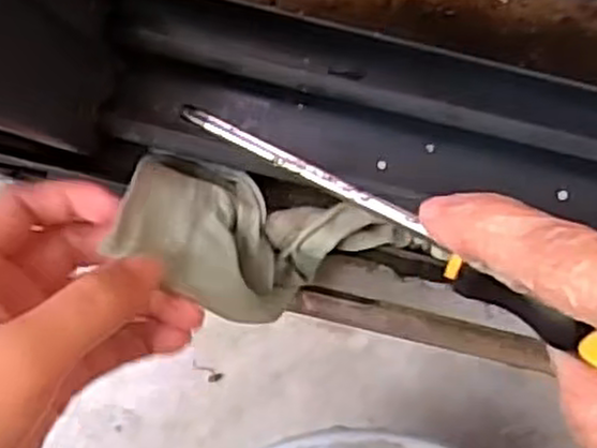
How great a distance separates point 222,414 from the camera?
48.0 cm

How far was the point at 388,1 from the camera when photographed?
332 mm

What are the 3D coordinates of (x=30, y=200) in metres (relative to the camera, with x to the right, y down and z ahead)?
(-0.091, -0.008, 0.267)

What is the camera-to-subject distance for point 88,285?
23.8 cm

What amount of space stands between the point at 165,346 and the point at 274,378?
0.720 ft

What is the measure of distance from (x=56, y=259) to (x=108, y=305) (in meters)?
0.046

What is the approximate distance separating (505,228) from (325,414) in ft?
0.988

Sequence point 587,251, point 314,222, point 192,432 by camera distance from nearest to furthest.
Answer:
point 587,251
point 314,222
point 192,432

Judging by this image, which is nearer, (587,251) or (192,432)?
(587,251)

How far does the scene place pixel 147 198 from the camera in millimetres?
271

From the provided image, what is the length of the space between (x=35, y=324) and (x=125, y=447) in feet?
0.911

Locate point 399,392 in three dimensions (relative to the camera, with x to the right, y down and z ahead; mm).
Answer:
(60, 101, 479)

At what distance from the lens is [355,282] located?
351 mm

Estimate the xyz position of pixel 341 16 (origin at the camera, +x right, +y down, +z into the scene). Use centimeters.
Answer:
(1.7, -8.4, 32.9)

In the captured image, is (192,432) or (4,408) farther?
(192,432)

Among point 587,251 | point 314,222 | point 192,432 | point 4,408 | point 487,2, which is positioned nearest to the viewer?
point 587,251

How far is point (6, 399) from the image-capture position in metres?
0.220

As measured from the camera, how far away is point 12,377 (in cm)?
22.1

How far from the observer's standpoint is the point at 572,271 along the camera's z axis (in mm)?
189

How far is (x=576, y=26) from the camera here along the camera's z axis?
1.058 ft

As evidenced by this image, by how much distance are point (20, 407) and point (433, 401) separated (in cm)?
30.4

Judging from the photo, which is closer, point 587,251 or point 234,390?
point 587,251

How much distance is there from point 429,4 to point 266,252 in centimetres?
12.5
